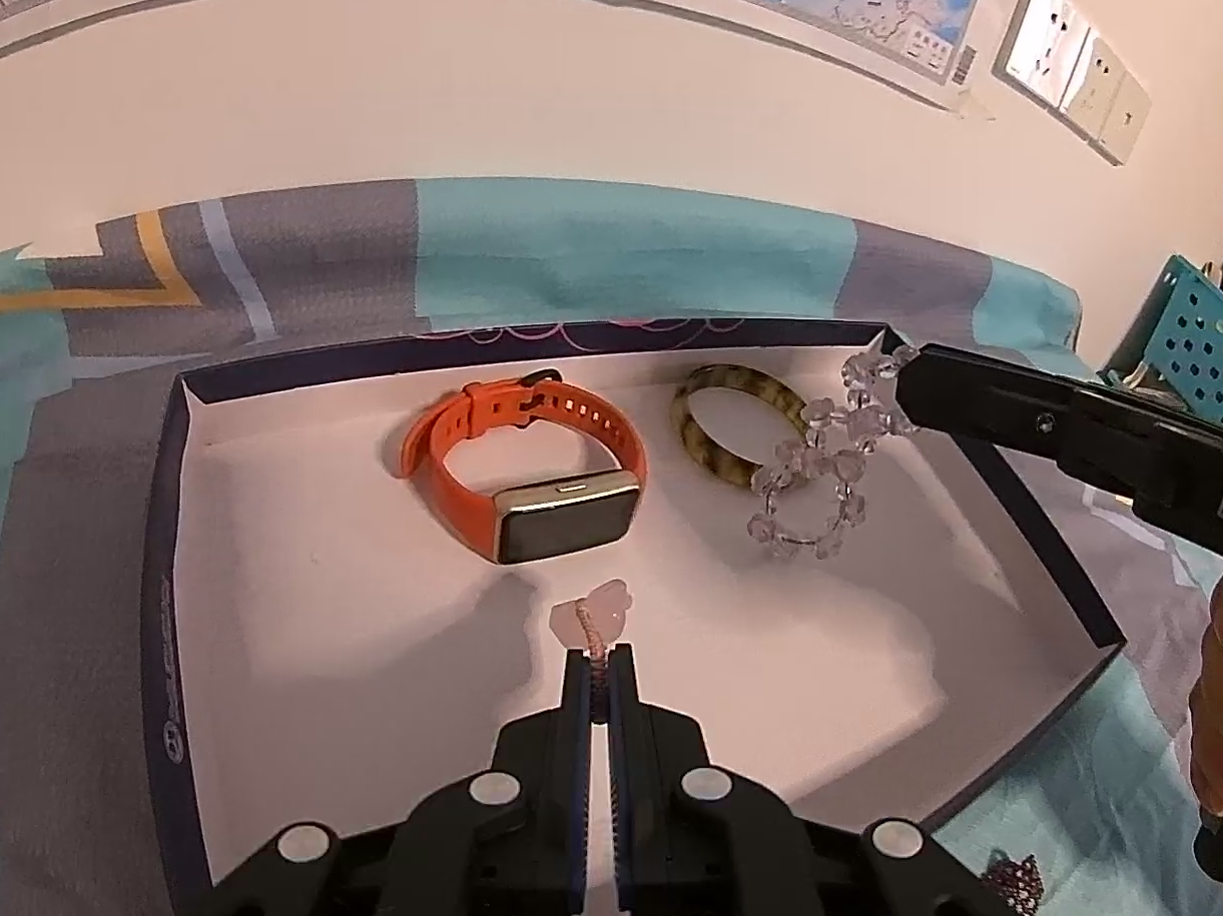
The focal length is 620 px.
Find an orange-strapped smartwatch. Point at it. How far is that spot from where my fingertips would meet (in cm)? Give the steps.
Where the fingertips would meet: pixel (591, 668), depth ~ 13.1 cm
Orange-strapped smartwatch: pixel (584, 511), depth ~ 16.7 cm
Ahead = object depth - fingertip depth = 16.7 - 13.1 = 3.6 cm
Right of the fingertips ~ -0.2 cm
Down from the fingertips ~ -3.4 cm
Total distance = sqrt(ahead**2 + right**2 + down**2) = sqrt(3.6**2 + (-0.2)**2 + (-3.4)**2) = 5.0 cm
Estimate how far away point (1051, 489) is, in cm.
26.8
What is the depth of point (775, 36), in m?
0.225
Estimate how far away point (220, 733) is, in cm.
12.3
